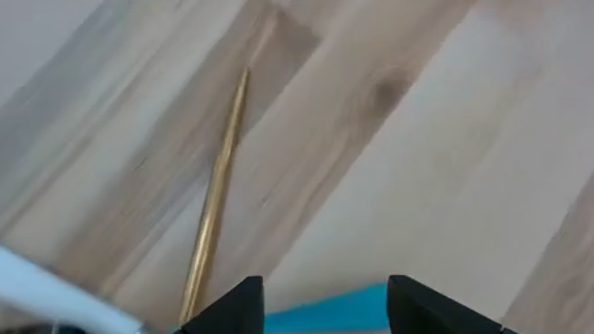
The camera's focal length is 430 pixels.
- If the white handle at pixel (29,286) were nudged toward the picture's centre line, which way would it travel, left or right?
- Right
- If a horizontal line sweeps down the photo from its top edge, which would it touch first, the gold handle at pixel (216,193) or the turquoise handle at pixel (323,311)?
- The gold handle
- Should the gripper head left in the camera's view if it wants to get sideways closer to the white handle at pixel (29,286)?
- Yes
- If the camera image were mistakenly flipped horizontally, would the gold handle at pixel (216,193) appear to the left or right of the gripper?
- Right
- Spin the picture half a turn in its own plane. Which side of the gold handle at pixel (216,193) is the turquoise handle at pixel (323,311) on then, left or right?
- Left
